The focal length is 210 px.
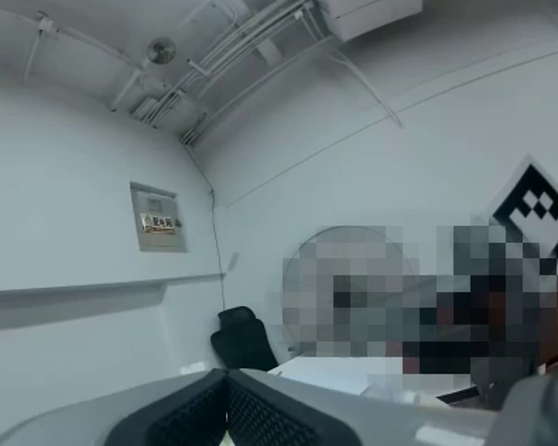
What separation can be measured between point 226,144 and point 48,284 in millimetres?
2028

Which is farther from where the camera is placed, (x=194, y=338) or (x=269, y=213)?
(x=269, y=213)

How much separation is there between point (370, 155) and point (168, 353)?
2.091 metres

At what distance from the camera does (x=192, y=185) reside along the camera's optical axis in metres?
2.045

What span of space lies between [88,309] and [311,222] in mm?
1692

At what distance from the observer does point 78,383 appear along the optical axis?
562mm

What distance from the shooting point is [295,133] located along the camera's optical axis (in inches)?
77.02

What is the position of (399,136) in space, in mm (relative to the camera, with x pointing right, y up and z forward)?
(941, 686, 1633)

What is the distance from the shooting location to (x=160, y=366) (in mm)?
1026

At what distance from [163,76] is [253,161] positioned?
1117 millimetres

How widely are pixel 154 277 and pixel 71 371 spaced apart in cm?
76.0

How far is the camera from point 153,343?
1066 mm

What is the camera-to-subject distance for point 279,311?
172.2cm

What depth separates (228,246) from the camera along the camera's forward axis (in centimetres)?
200.8

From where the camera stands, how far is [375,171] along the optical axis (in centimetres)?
166.8

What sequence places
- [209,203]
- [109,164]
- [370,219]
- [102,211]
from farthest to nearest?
1. [209,203]
2. [370,219]
3. [109,164]
4. [102,211]

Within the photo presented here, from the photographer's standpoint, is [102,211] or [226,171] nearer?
[102,211]

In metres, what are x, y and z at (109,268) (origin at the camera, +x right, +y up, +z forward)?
(-0.933, -0.226, 0.924)

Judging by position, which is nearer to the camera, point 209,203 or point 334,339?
point 334,339

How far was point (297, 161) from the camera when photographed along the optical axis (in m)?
1.916

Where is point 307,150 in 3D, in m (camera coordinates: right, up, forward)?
(0.253, 0.628, 1.899)

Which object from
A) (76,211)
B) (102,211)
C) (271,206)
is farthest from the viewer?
(271,206)

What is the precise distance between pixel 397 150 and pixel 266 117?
47.26 inches
